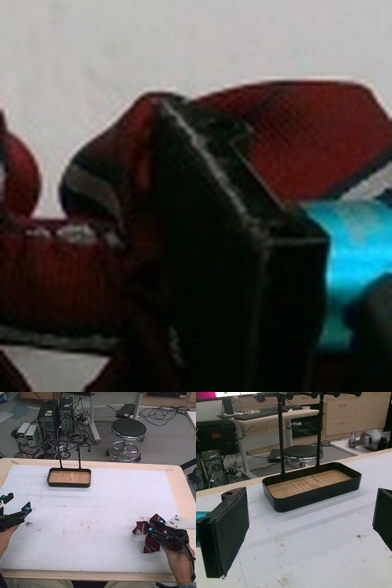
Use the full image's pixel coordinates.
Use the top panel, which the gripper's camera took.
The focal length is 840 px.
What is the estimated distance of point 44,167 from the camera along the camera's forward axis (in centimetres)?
19.8

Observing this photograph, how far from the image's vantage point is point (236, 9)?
253mm

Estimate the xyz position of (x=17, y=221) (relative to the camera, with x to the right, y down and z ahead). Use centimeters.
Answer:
(-2.5, 0.4, 11.6)

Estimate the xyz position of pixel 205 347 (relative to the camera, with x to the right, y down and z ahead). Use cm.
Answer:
(0.0, 1.6, 9.1)

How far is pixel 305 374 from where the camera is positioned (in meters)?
0.082

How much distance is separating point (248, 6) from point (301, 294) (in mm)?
187

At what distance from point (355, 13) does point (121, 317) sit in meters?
0.177

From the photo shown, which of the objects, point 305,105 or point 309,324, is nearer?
point 309,324

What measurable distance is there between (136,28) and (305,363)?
0.556ft

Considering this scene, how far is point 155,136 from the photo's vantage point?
107mm

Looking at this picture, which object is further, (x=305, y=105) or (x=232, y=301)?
(x=305, y=105)

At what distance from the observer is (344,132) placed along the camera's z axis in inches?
4.60

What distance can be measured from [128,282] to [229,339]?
1.09 inches

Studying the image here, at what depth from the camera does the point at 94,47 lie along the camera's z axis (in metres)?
0.228

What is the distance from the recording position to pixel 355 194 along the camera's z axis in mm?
109

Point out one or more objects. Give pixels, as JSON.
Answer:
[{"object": "red striped bow tie", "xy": [40, 240]}]

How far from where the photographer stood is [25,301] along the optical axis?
0.360 ft
